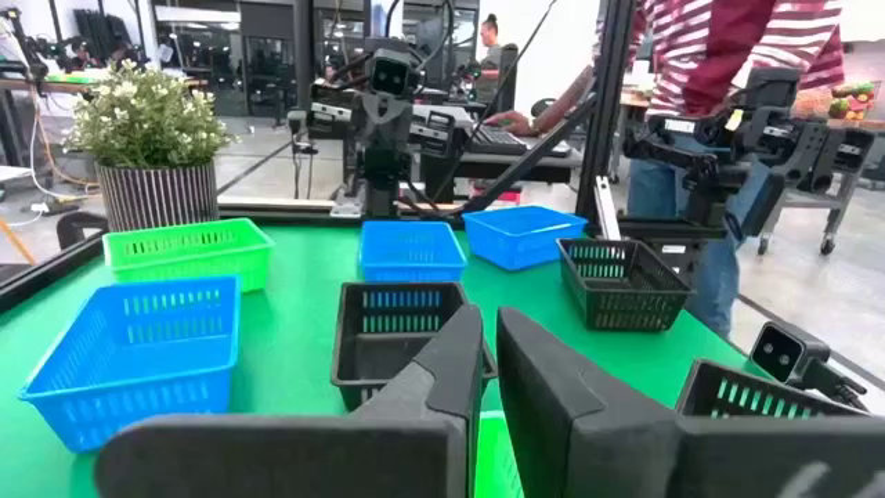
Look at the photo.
How far ahead of the fingertips, along the approach axis, is the blue basket at 140,361 in mm? Roughly is fine. Spell it out. two hundred ten millimetres
wrist cam says up or down from the gripper axis for the blue basket at 140,361? down
Homework: given the wrist camera view, must the robot's hand move up or down to point directly at the bright green basket at 492,437? down
how far sideways is the bright green basket at 492,437 from the tool tip
In mm, please. Roughly is fine. Spell it out. right by fifteen millimetres
Find the depth of the bright green basket at 492,437. In mm, please. Roughly is fine. Spell it out. two hundred forty-seven millimetres
In the left-right direction, how far is the blue basket at 140,361 from the fingers in mm? Roughly is fine. Spell it out. left by two hundred fifty-nine millimetres
